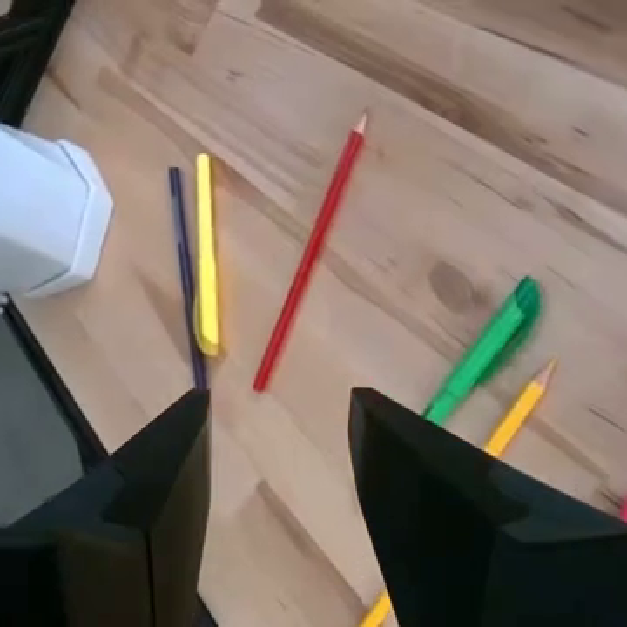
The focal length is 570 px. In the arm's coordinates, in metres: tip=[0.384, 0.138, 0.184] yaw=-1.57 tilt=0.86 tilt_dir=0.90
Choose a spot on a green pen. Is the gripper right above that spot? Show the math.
Green pen: pixel (504, 337)
Going straight down, the gripper lands at: (547, 400)
Gap right in the picture: about -0.014 m
Gap up in the picture: about 0.028 m
Picture right, in the arm's axes = (cos(yaw), sin(yaw)) = (cos(-1.57), sin(-1.57)) = (0.001, -1.000)
Picture up, in the arm's axes = (-sin(yaw), cos(yaw)) = (1.000, 0.001)
Move = gap right * picture right + gap up * picture up = -0.014 * (0.001, -1.000) + 0.028 * (1.000, 0.001) = (0.028, 0.014) m
Goal = tip + move = (0.384, 0.138) + (0.028, 0.014) = (0.412, 0.152) m
Length of the move = sqrt(0.028^2 + 0.014^2) = 0.031 m
Lined up (within 0.02 m)? 0.031 >= 0.02, so no
